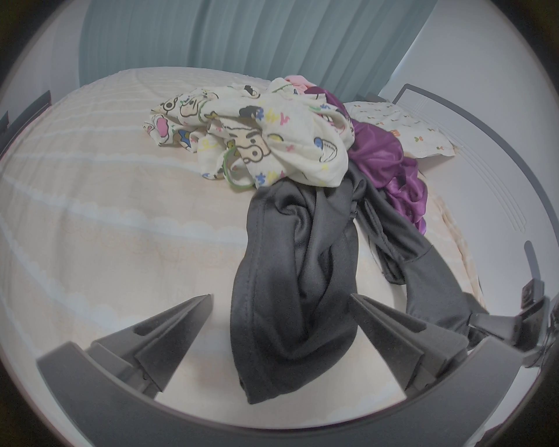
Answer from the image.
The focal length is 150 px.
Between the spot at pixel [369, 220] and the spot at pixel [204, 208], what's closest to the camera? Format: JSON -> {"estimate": "spot at pixel [204, 208]"}
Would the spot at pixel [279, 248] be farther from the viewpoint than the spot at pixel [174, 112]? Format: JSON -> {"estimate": false}
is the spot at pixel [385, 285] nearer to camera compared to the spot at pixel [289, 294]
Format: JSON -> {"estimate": false}
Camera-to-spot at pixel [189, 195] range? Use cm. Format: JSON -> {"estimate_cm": 12.4}
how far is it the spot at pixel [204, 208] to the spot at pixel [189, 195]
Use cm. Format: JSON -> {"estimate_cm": 2.1}
